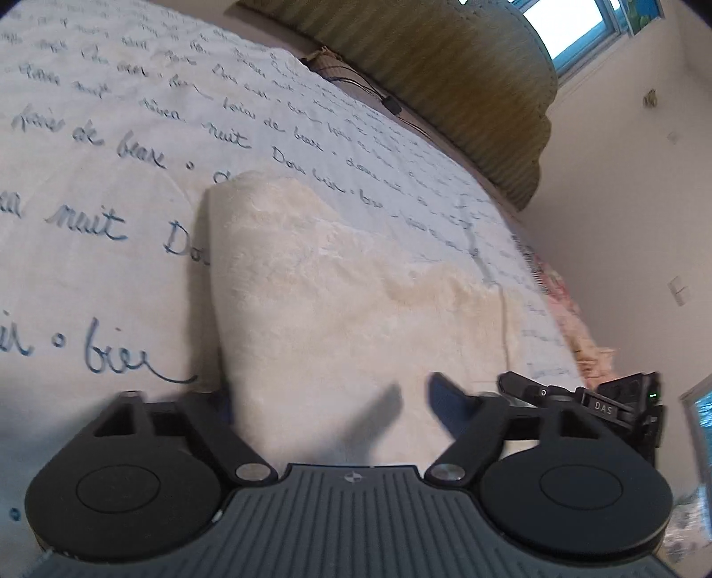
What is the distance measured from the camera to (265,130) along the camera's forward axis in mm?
273

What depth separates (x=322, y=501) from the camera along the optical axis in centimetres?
5.4

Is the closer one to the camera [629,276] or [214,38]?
[214,38]

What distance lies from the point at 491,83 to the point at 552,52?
2.015ft

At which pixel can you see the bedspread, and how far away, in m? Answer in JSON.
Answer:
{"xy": [111, 147], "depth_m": 0.145}

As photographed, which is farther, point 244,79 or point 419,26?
point 419,26

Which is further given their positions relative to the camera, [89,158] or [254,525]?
[89,158]

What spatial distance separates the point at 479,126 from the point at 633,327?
144.5 cm

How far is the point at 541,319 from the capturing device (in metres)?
0.571

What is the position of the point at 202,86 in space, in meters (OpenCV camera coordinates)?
(-0.141, -0.203, 0.245)

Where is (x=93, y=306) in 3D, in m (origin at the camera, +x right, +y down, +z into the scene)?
(-0.104, 0.002, 0.105)

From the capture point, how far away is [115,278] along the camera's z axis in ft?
0.383

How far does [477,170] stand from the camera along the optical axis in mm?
1742

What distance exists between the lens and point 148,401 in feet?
0.343

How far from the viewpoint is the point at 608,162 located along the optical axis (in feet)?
5.377

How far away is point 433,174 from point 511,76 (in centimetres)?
127.5

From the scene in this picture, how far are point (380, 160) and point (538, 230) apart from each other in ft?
6.959

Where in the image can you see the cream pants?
(338, 311)

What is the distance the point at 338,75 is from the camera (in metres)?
0.906
